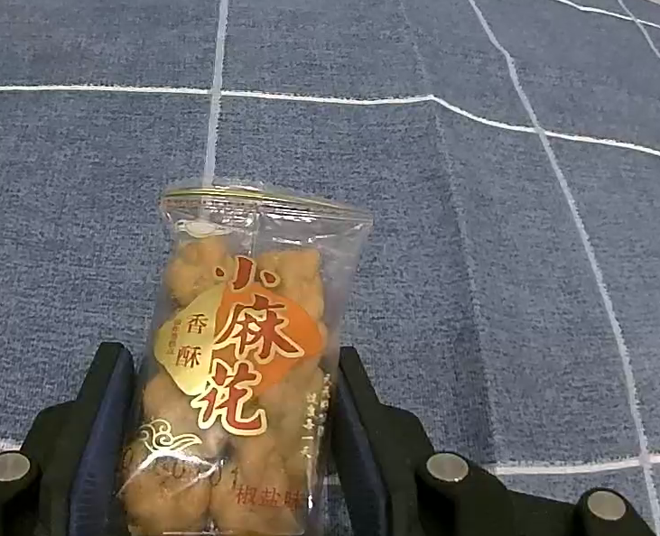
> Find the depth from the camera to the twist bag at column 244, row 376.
0.105 metres.
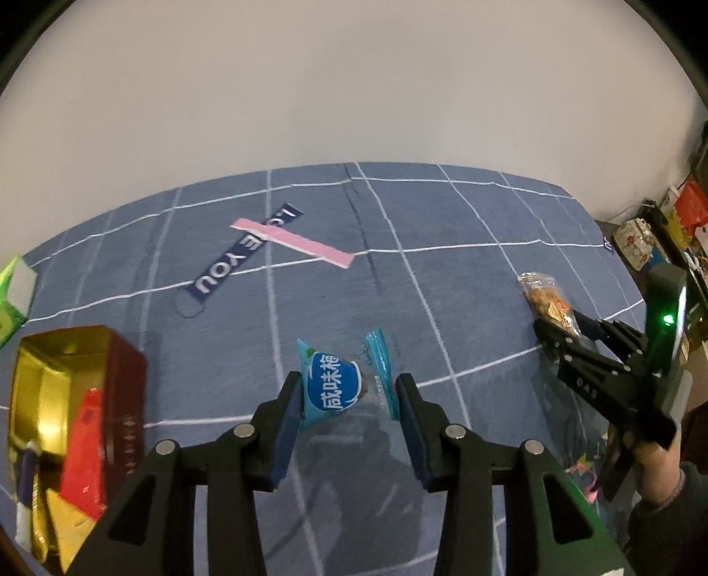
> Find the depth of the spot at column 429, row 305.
0.221 metres.
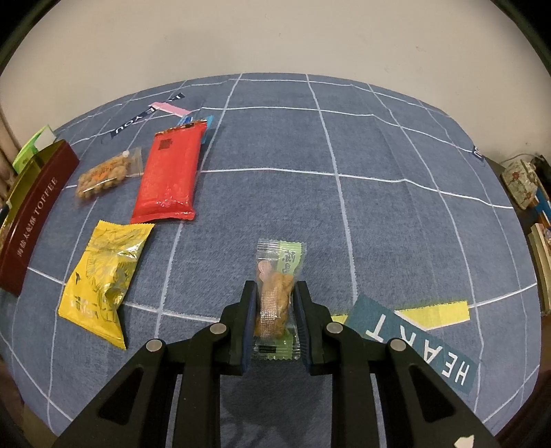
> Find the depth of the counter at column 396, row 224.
0.153 metres.
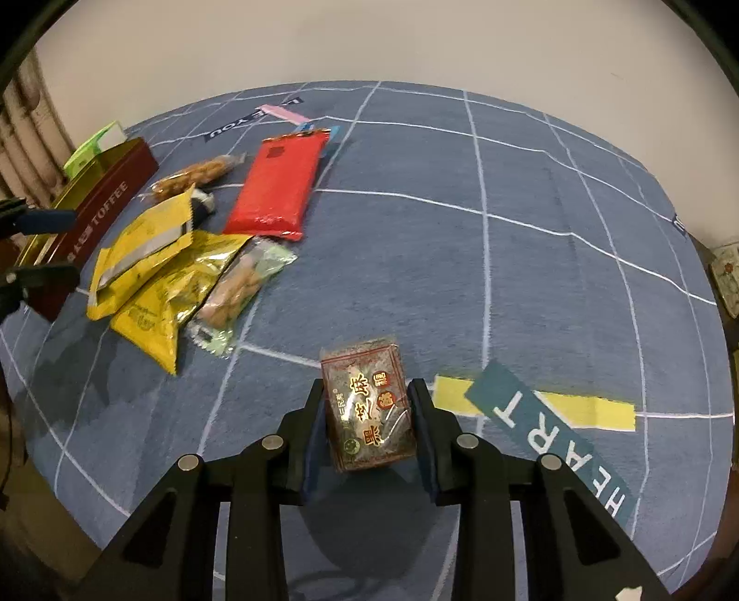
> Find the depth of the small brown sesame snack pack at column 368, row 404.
0.099 metres.
